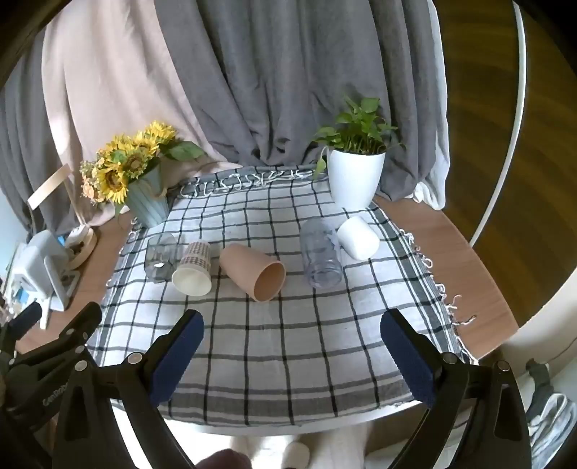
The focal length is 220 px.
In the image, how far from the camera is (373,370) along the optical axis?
0.271 metres

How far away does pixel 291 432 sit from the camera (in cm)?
23.3

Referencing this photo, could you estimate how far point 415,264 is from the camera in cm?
39.7

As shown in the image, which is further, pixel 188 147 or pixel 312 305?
pixel 188 147

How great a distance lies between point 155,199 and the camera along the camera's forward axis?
50.3 cm

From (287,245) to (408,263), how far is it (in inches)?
10.02

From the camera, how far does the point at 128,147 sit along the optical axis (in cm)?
37.2

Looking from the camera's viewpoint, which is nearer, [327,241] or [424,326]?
[424,326]

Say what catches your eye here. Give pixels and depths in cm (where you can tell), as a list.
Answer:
- patterned paper cup [194, 269]: 34.3 cm
- clear plastic cup [321, 254]
- checked cloth [288, 343]: 31.5 cm
- tan cup [254, 271]: 33.1 cm
- green plant [355, 173]: 45.7 cm
- white cup [357, 238]: 39.1 cm

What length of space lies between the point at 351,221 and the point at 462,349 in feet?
1.036

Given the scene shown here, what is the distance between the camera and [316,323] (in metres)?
0.337

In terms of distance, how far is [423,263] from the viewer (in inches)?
15.57

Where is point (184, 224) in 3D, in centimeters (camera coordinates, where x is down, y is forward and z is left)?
(-6.4, 54.1, 28.6)

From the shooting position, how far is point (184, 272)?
1.147 feet

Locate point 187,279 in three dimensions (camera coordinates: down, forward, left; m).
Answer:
(0.055, 0.360, 0.184)

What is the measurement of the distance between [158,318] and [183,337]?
346 mm

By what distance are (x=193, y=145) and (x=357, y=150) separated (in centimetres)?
42.9

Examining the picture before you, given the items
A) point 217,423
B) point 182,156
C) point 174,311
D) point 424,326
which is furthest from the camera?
point 182,156
